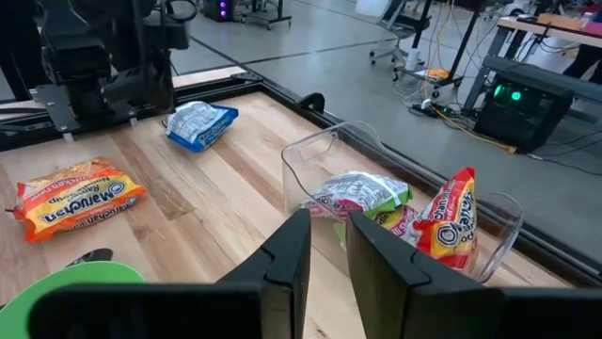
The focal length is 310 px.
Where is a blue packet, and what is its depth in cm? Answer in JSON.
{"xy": [199, 121], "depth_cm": 53.6}
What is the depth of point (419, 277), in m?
0.061
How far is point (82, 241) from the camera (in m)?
0.368
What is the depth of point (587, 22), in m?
2.160
